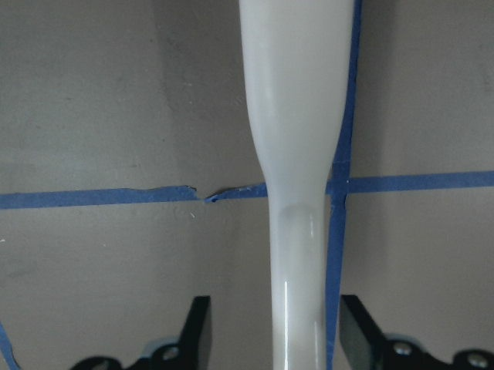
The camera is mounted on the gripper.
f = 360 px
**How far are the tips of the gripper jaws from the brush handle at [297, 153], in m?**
0.075 m in a straight line.

